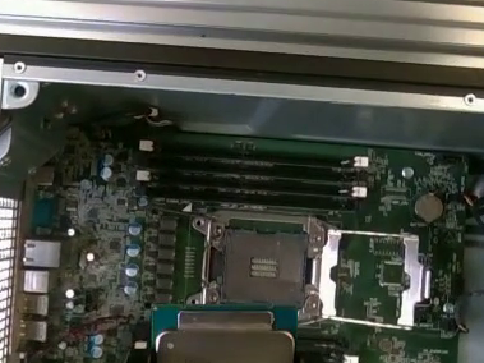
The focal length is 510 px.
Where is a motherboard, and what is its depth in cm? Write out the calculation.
Position in the image: (152, 217)
Opposite edges: (27, 265), (461, 281)
Apparent size = √((461 - 27)² + (281 - 265)²) = 434 px
True size ≈ 30.0 cm
Distance = focal length · true size / apparent size = 510 · 30.0 / 434 = 35.3 cm
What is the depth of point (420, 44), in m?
0.378
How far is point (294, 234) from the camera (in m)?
0.351
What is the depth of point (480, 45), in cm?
37.8
